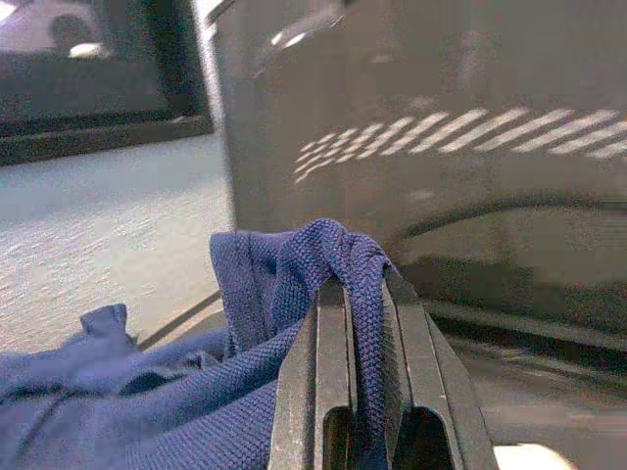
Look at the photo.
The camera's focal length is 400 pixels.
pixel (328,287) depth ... 92 mm
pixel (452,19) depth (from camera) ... 231 mm
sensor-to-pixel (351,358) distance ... 74 mm
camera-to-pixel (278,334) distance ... 112 mm
